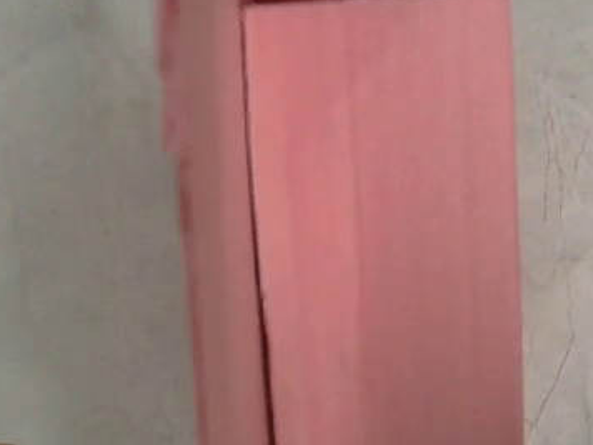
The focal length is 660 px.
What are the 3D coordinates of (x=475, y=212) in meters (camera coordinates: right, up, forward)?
(0.026, 0.001, 0.093)

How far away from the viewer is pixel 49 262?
0.218m

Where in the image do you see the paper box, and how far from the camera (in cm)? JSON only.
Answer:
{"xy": [382, 249], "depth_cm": 9.4}

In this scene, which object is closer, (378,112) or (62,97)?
(378,112)

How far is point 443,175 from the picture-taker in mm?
93

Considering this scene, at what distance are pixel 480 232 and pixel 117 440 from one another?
0.549 ft

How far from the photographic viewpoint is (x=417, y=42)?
9.3 centimetres

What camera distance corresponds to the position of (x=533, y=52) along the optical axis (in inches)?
7.40

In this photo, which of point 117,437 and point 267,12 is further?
point 117,437

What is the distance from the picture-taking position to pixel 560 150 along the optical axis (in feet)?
0.619

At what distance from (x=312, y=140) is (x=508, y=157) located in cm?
2.8

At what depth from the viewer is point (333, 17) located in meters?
0.093

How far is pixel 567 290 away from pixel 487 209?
0.114m

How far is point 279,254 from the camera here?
94 millimetres

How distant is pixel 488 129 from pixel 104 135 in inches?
5.85

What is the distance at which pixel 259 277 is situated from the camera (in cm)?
9.5

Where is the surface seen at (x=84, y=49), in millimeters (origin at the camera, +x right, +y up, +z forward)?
(-67, 55, 210)

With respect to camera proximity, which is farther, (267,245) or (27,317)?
(27,317)
